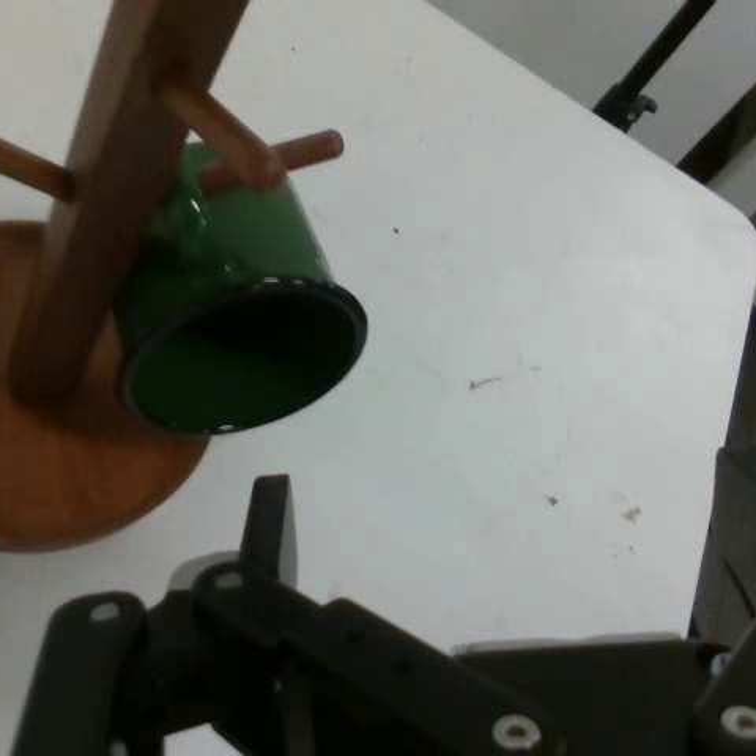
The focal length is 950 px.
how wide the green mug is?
9.0 cm
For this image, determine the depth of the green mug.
39.3 cm
